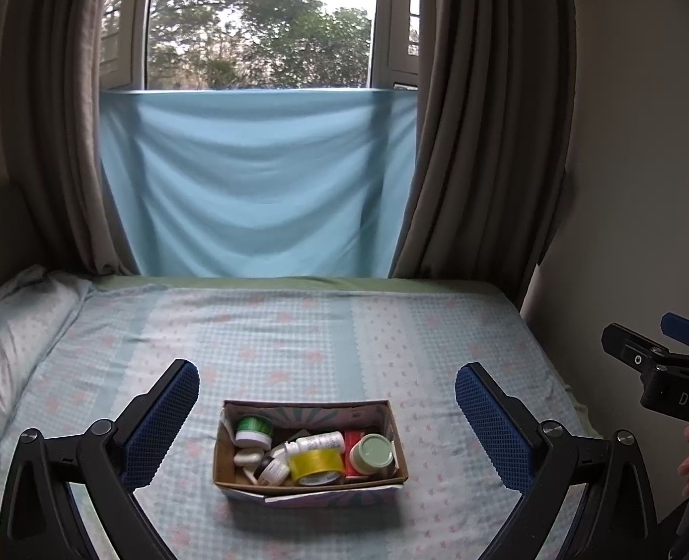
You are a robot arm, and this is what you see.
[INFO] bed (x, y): 329,330
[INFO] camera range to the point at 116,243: 94.0 centimeters
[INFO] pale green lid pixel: 371,452
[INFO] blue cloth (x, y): 254,181
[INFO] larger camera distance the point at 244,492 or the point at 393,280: The point at 393,280
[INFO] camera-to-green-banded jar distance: 51.7 centimeters
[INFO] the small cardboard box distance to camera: 44.6 centimeters
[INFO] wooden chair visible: No
